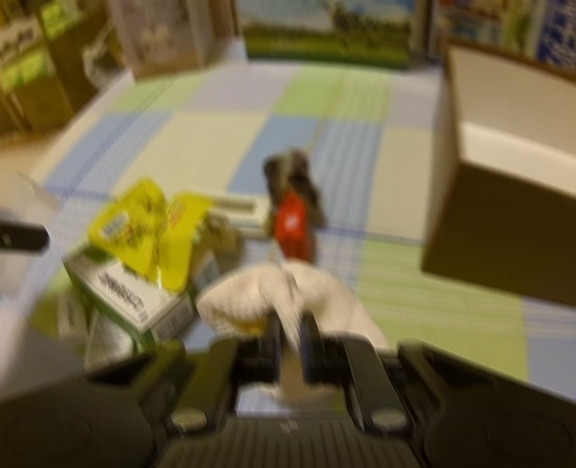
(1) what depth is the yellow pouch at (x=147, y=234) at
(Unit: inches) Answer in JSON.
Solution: {"result_in": 9.8}
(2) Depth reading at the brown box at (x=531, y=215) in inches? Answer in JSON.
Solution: {"result_in": 7.0}
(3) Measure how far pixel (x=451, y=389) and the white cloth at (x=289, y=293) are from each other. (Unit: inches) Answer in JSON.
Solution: {"result_in": 3.3}
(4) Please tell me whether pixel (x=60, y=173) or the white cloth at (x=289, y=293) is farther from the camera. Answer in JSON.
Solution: {"result": "pixel (x=60, y=173)"}
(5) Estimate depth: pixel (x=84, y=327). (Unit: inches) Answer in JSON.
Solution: {"result_in": 9.4}
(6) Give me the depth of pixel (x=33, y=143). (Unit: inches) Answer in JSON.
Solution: {"result_in": 39.8}
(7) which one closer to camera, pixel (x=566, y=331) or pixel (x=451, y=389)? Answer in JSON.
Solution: {"result": "pixel (x=451, y=389)"}
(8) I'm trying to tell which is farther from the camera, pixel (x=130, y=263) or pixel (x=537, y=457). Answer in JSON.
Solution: {"result": "pixel (x=130, y=263)"}
